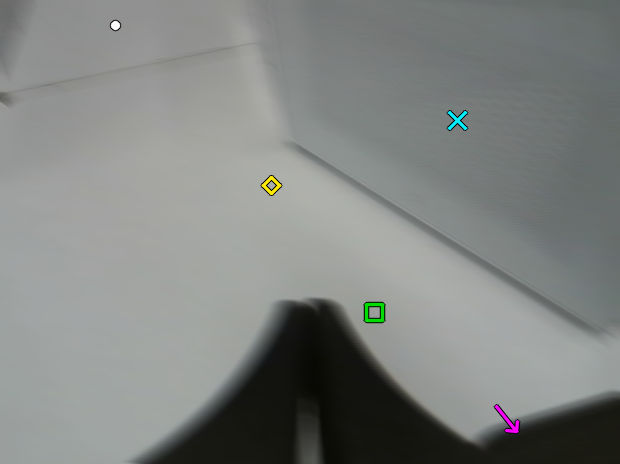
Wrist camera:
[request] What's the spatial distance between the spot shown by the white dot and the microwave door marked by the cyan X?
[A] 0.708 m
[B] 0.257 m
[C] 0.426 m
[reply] A
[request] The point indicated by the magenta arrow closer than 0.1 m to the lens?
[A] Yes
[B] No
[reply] B
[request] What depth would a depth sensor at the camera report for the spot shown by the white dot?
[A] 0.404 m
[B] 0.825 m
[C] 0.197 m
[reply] B
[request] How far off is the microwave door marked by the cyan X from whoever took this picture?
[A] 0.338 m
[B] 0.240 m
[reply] A
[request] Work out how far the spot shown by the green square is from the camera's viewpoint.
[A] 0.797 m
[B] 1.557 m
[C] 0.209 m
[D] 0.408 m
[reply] D
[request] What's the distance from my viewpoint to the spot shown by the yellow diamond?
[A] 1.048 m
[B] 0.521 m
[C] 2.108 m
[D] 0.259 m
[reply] B
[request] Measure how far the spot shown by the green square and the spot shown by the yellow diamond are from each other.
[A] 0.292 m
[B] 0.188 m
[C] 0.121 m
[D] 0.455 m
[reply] B
